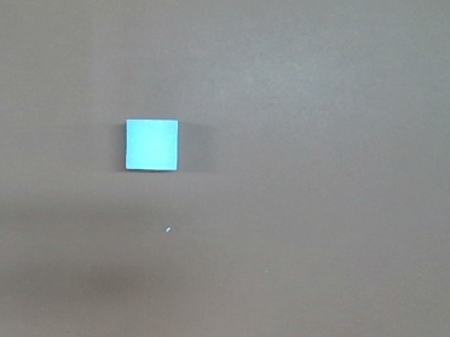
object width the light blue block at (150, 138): 6.0 centimetres
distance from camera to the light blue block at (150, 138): 55.2 centimetres
